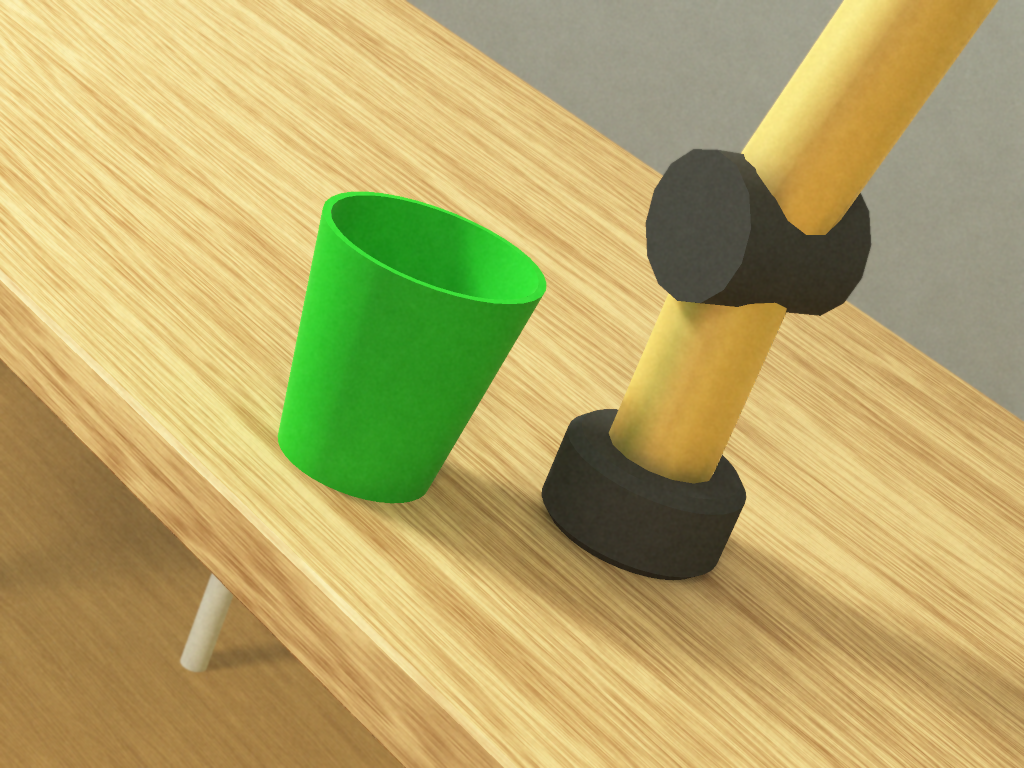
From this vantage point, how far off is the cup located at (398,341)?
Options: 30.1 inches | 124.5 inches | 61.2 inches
30.1 inches
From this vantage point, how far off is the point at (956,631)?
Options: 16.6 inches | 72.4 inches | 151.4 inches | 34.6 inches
34.6 inches
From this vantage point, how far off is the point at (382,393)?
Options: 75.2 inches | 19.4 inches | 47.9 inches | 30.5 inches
30.5 inches
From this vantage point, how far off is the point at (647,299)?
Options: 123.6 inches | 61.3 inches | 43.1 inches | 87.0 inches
43.1 inches
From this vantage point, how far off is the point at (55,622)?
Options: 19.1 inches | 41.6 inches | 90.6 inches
90.6 inches
